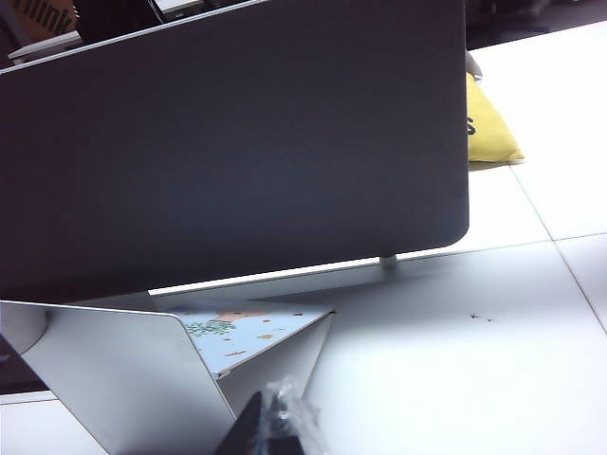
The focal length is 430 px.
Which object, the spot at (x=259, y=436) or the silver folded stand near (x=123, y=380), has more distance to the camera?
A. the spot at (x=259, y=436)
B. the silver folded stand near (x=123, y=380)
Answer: B
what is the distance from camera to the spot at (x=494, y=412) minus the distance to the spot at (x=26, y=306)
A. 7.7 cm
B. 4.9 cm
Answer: A
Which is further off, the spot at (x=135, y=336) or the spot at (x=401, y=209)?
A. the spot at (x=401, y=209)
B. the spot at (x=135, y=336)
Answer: A
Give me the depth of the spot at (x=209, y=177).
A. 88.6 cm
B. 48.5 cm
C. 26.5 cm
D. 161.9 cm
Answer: B
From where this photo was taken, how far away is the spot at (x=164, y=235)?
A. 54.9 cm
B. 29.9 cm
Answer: A
